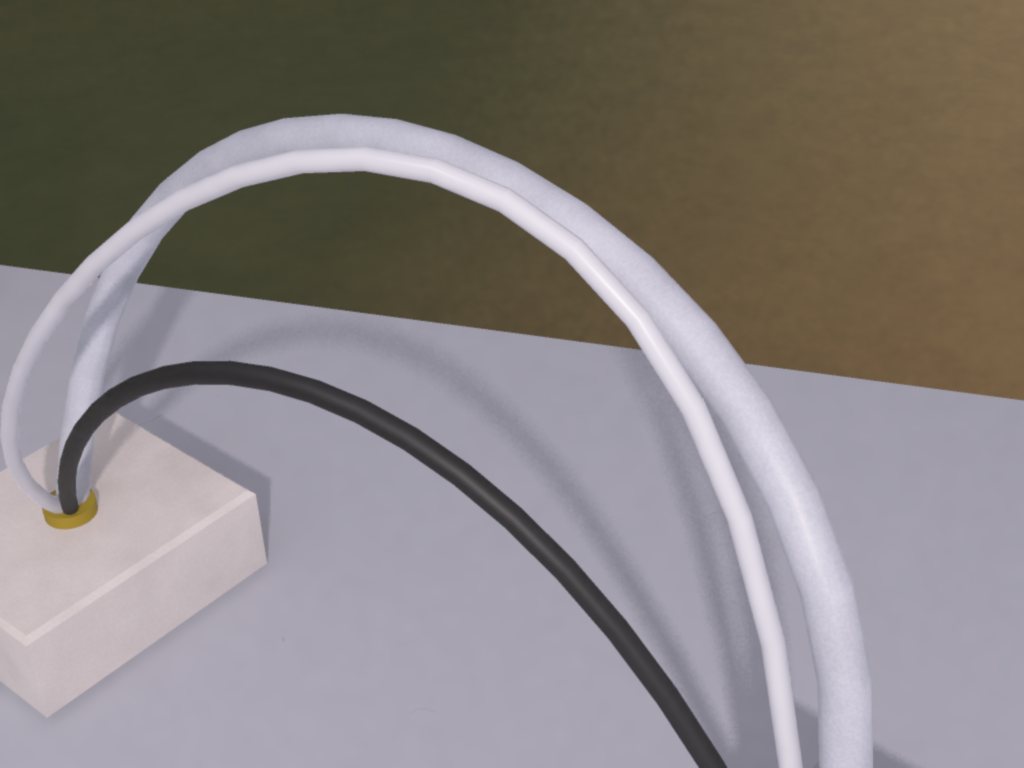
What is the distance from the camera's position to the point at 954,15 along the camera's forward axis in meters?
3.020

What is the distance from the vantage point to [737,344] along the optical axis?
7.021 ft

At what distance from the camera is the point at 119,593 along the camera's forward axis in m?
0.547

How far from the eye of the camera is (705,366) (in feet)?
1.154

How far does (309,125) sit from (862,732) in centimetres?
22.5

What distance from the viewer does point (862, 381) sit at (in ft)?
2.258

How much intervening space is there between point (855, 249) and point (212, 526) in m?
1.879

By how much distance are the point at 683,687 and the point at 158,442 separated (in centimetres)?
21.9

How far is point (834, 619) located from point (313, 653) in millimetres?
266

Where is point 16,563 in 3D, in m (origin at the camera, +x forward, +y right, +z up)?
(0.553, -0.172, -0.062)

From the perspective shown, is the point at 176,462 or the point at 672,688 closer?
the point at 672,688

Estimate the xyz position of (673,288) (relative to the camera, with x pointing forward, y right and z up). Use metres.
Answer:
(0.361, 0.037, 0.022)

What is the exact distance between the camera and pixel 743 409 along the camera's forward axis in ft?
1.139

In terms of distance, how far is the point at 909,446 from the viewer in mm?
650

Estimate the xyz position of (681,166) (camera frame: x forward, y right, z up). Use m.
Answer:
(2.562, 0.273, 0.350)

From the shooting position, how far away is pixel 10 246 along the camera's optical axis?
242.8cm

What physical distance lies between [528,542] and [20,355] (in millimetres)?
190

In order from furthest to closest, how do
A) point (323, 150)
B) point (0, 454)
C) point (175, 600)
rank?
point (0, 454) → point (175, 600) → point (323, 150)

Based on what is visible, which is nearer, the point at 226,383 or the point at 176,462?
the point at 226,383

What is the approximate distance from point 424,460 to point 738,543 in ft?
0.237

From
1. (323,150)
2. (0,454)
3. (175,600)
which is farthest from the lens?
(0,454)

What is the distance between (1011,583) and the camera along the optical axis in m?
0.582
